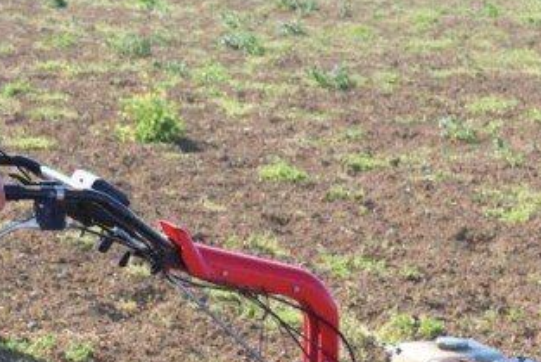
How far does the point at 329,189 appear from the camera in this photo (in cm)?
1076

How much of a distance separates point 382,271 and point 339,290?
1.77 feet

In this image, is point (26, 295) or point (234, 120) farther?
point (234, 120)

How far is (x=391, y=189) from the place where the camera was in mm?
10930

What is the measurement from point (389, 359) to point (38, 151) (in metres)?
7.15

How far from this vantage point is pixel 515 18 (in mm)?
25488

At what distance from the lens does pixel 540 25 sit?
2434cm

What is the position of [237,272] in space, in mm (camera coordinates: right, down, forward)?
(-102, 280, 4235)

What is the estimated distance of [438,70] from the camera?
1795cm

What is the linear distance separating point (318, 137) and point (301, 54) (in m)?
6.13

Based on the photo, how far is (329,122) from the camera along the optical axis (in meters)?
13.8

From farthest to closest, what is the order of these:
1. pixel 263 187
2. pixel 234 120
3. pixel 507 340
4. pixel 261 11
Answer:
pixel 261 11
pixel 234 120
pixel 263 187
pixel 507 340

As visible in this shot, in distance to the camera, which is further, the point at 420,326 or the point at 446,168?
the point at 446,168

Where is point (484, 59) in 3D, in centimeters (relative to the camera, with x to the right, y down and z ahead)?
(297, -169, 1932)

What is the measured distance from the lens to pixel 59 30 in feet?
66.6

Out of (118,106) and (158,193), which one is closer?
(158,193)

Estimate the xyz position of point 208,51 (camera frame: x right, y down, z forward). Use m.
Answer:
(-0.85, -1.78, 18.79)

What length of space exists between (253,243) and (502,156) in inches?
159

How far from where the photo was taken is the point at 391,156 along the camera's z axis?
40.1ft

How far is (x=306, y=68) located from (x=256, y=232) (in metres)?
8.34

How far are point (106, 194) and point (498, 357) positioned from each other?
4.92ft

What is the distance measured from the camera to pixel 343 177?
1128 centimetres

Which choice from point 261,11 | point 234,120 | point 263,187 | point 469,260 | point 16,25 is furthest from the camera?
point 261,11
